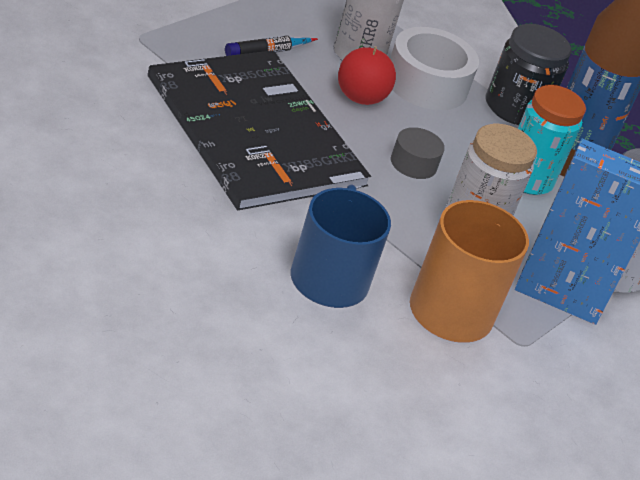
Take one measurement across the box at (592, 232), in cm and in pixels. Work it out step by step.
Physical span ≈ 9.0 cm
Opposite edges: (548, 213), (633, 251)
Span in the image = √((633 - 548)² + (251 - 213)²) = 93 px
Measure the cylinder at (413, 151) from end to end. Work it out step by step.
Physical span ≈ 5.4 cm
Opposite edges: (394, 145), (440, 160)
Span in the image = √((440 - 394)² + (160 - 145)²) = 48 px
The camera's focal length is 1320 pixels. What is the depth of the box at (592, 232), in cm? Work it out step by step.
Depth = focal length × physical span / span in the image = 1320 × 9.0 / 93 = 127.7 cm
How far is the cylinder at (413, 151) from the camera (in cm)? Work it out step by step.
Depth = focal length × physical span / span in the image = 1320 × 5.4 / 48 = 148.5 cm
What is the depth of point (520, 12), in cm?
329.6
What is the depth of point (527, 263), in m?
1.34
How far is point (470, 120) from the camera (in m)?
1.57
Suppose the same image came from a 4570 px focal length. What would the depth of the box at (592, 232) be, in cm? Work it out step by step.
Depth = focal length × physical span / span in the image = 4570 × 9.0 / 93 = 442.3 cm
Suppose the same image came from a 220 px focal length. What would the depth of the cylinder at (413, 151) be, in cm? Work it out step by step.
Depth = focal length × physical span / span in the image = 220 × 5.4 / 48 = 24.8 cm
